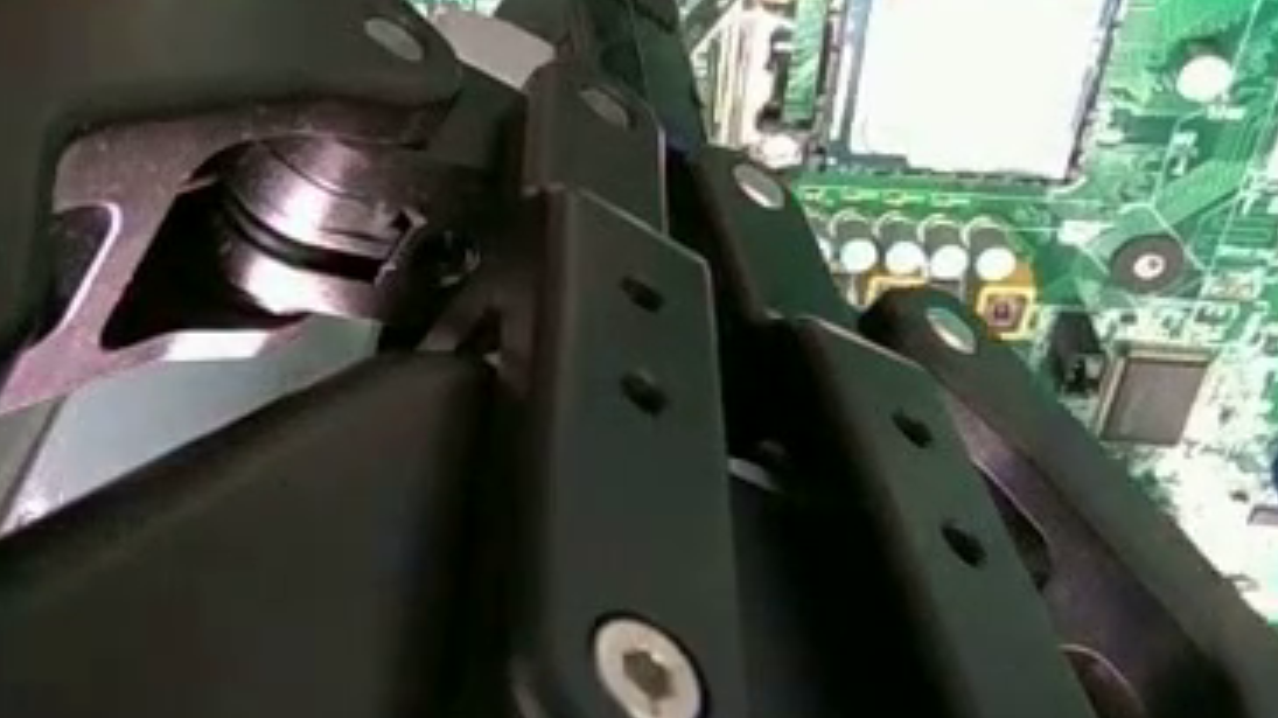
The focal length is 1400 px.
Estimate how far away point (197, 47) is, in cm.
10.6
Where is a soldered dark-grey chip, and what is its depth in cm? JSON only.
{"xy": [1157, 387], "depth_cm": 24.7}
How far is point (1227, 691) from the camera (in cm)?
9.6
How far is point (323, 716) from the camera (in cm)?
6.8
